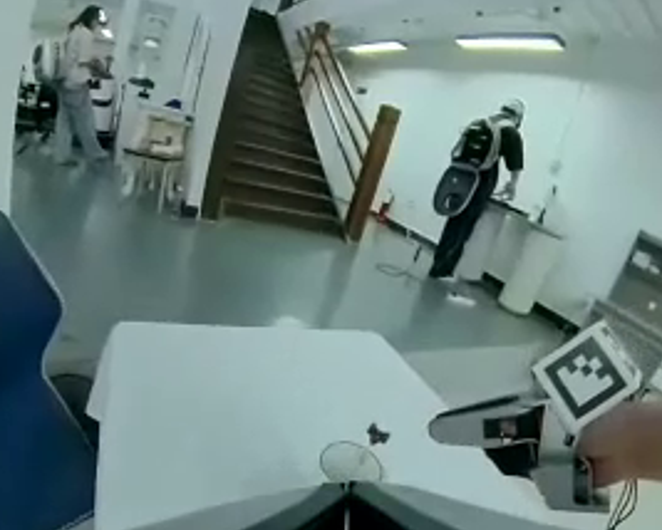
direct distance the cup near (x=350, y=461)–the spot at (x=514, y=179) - 324 cm
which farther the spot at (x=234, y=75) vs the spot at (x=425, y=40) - the spot at (x=425, y=40)
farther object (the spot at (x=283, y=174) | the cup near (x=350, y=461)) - the spot at (x=283, y=174)
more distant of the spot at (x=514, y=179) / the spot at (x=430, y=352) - the spot at (x=514, y=179)
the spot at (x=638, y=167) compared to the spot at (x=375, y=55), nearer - the spot at (x=638, y=167)
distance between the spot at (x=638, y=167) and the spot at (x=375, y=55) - 428 cm
